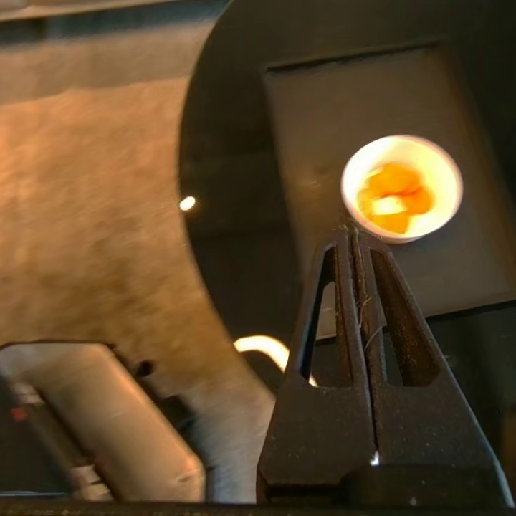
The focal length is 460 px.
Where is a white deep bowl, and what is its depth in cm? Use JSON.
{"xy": [403, 149], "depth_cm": 51.0}
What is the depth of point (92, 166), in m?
1.065
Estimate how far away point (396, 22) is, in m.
0.627
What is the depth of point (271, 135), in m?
0.569
